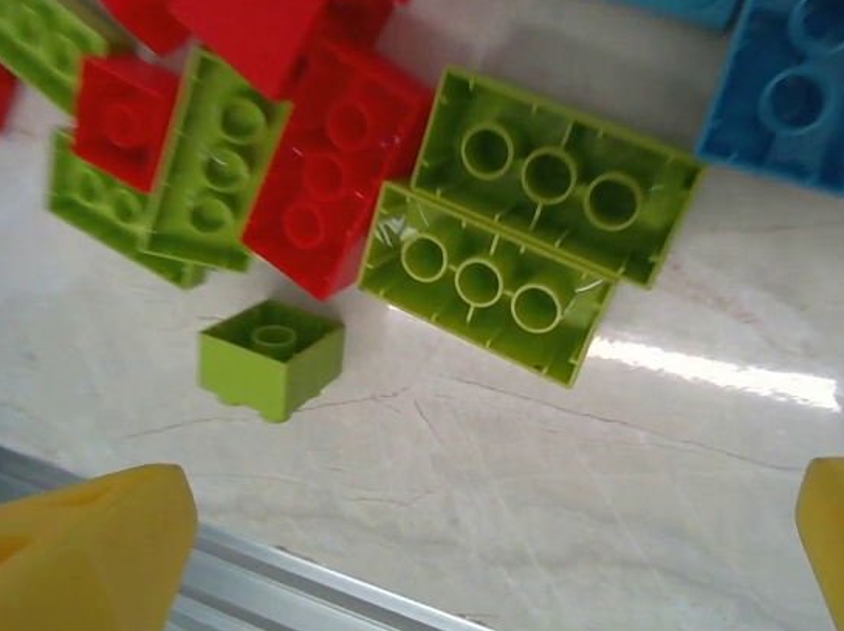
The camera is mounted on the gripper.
Input: so is the small lime green cube at <271, 354> left of the tool tip or what
Options: No | Yes
Output: Yes
Input: What is the remaining forward travel for the fingers to reach the small lime green cube at <271, 354>?
Options: 15.9 centimeters | 3.9 centimeters | 1.9 centimeters | 7.8 centimeters
Output: 7.8 centimeters
